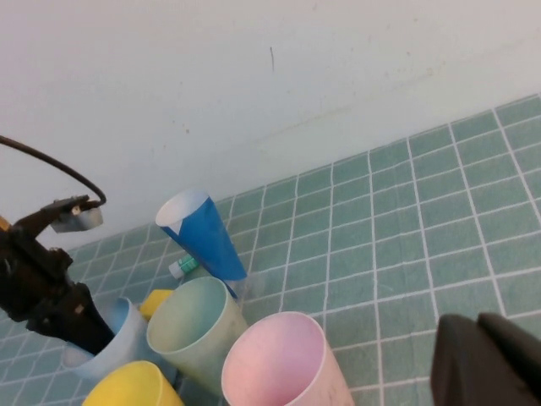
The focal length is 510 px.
- Any idea how wide the blue cup at <188, 217> is? Tell me briefly.
- I'd estimate 1.7 inches.
- I'd like the distance from the camera to the pink cup at <281, 364>. Tell me briefly.
- 15.4 inches.
- How far is the blue cup at <188, 217> located from the pink cup at <281, 364>? Tell me briefly.
- Close to 6.2 inches.
- What distance separates the blue cup at <188, 217> from the camera? Tell me briefly.
- The depth is 18.4 inches.
- Next: overall length of the blue cup at <188, 217>. Tell me briefly.
- I make the blue cup at <188, 217> about 4.4 inches.
